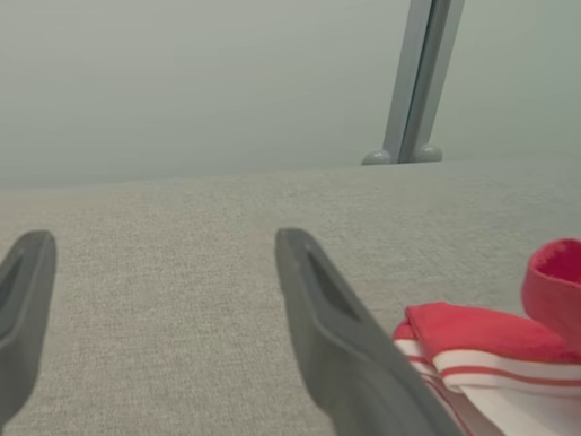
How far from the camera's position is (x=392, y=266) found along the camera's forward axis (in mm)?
321

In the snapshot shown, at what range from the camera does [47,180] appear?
65.0 centimetres

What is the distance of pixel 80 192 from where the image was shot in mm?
376

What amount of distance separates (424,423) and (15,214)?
0.340m

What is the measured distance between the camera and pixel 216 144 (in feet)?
2.310

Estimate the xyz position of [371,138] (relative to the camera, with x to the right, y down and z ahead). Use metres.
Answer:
(0.106, -0.108, 0.779)

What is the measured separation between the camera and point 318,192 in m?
0.399

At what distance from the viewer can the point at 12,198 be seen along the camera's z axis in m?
0.363

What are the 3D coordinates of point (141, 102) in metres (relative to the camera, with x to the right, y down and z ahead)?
(-0.179, -0.141, 0.646)

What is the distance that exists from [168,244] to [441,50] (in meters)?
0.551

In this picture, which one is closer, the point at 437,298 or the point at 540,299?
the point at 540,299

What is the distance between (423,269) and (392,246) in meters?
0.025

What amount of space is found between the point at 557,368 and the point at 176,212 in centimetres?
22.2

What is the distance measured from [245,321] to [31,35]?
47.1 centimetres

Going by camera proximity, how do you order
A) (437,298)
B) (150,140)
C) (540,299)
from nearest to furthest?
(540,299), (437,298), (150,140)

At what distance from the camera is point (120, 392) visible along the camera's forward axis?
8.80 inches

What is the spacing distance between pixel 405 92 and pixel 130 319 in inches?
23.23

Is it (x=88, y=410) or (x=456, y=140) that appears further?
(x=456, y=140)

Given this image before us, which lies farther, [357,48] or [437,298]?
[357,48]

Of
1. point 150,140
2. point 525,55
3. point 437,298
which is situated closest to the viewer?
point 437,298

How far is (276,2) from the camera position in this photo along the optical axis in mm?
642

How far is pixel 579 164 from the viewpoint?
482mm

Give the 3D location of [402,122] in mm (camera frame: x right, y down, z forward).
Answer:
(146, -130, 786)
